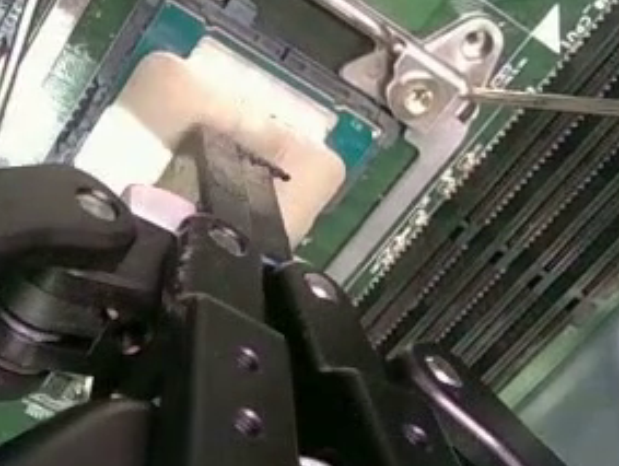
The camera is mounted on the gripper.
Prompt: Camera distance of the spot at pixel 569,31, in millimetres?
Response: 162

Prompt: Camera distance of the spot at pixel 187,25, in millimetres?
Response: 145

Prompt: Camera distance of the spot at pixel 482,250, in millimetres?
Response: 180

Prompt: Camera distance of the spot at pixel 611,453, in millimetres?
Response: 181

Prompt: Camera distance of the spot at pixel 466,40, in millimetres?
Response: 160

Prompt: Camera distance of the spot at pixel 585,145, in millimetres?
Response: 172

